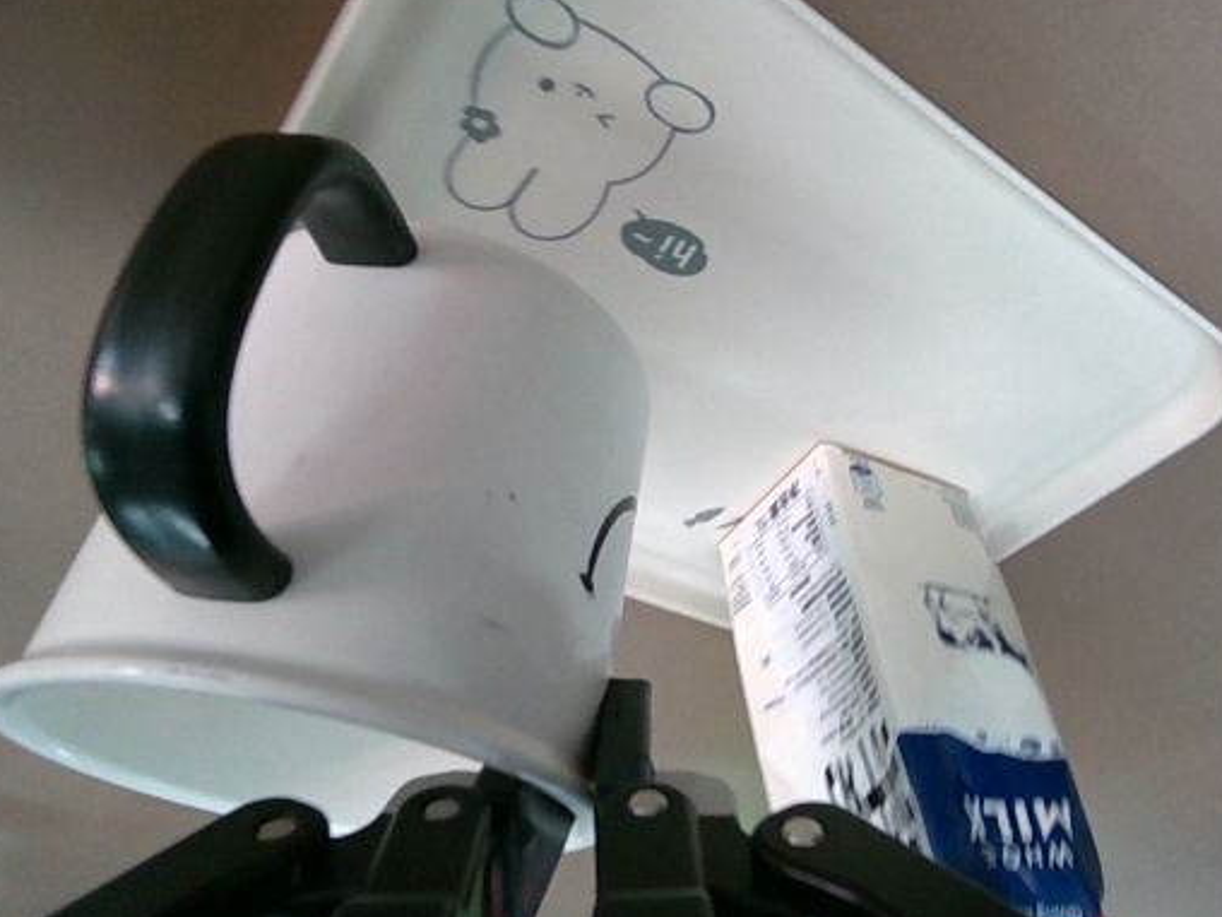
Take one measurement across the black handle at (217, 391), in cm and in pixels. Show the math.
True size ≈ 5.2 cm
Endpoints: (149, 566), (317, 138)
Size in pixels = √((317 - 149)² + (566 - 138)²) = 460 px
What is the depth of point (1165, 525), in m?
0.391
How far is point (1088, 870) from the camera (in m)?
0.262
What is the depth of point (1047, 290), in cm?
29.1
